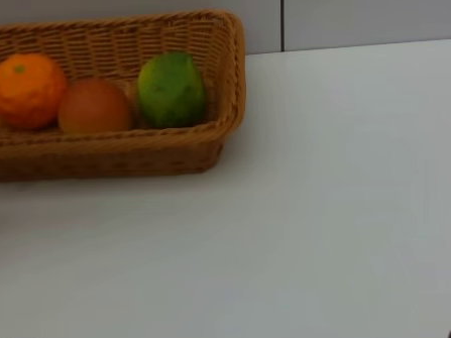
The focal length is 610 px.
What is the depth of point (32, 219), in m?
0.527
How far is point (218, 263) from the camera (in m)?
0.474
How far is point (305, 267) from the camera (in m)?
0.464
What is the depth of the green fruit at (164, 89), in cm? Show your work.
Physical size ≈ 6.0 cm
Endpoints: (137, 89), (205, 89)
Apparent size = 205 - 137 = 68 px
Distance = focal length × physical size / apparent size = 610 × 6.0 / 68 = 53.8 cm
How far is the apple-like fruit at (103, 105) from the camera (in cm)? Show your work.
Physical size ≈ 6.1 cm
Endpoints: (60, 105), (129, 105)
Apparent size = 129 - 60 = 69 px
Distance = focal length × physical size / apparent size = 610 × 6.1 / 69 = 53.9 cm
